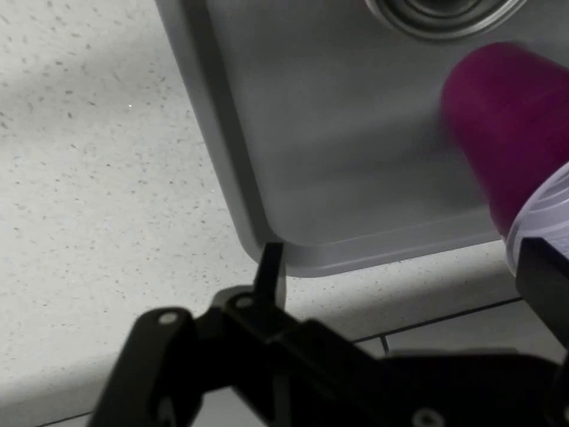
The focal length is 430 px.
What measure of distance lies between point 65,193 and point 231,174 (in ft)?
0.348

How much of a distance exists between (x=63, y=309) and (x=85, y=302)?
0.019 meters

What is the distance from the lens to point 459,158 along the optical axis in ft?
0.951

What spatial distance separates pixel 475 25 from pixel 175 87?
16.5 centimetres

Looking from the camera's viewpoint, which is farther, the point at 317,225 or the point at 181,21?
the point at 317,225

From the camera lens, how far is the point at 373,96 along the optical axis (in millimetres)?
252

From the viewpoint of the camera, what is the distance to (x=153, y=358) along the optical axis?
0.095 meters

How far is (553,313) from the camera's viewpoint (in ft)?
0.422

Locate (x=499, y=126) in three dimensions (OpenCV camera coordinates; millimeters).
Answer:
(99, -40, 192)

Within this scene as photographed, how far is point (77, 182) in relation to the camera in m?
0.275

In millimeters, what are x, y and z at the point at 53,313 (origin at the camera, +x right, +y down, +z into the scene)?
(-178, 77, 352)

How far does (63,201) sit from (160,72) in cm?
11.1

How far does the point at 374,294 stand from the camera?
0.384 m

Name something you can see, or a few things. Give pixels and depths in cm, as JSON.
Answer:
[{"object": "purple cup", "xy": [506, 119], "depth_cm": 18.9}]

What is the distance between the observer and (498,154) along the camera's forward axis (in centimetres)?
18.6

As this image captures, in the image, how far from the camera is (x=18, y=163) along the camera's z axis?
0.262 m

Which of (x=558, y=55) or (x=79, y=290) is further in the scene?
(x=79, y=290)

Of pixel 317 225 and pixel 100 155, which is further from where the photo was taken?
pixel 317 225
